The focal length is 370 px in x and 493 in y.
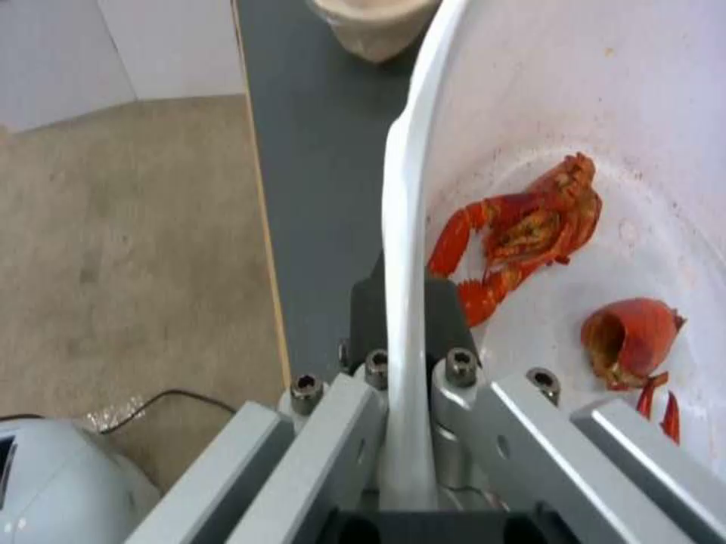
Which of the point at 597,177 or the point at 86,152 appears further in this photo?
the point at 86,152

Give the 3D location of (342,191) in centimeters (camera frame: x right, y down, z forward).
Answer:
(-1.9, -5.6, 34.2)

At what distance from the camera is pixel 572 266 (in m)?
0.176

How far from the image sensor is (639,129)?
173 mm

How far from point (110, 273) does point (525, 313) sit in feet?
4.099

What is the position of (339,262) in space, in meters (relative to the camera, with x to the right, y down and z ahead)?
(-0.021, -0.006, 0.315)

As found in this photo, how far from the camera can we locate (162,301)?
107.5 centimetres

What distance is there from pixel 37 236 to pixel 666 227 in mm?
1502

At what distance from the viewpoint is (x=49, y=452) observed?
68.8 cm

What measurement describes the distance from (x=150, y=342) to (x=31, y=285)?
399 mm

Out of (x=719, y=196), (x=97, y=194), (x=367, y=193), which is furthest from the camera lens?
(x=97, y=194)

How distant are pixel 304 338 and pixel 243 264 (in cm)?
90.8

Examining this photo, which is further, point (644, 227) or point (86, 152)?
point (86, 152)

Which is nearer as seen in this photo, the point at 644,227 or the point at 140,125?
the point at 644,227

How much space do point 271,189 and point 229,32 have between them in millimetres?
1131

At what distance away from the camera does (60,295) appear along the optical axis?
3.489 ft

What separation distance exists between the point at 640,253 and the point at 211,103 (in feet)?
4.816

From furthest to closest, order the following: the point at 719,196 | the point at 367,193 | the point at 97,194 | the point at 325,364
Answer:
the point at 97,194 > the point at 367,193 > the point at 325,364 > the point at 719,196

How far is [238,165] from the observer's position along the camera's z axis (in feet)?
4.170

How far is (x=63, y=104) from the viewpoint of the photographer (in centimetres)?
128.4

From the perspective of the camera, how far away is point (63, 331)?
1.026 metres

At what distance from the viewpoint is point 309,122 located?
1.215 feet

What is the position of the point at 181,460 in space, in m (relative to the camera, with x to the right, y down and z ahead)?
(-0.459, 0.358, 0.921)
